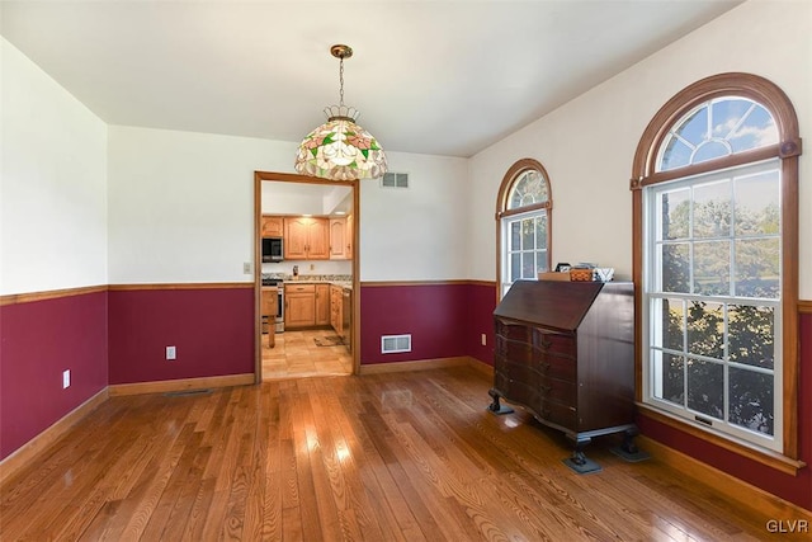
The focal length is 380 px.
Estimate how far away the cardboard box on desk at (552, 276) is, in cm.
282.7
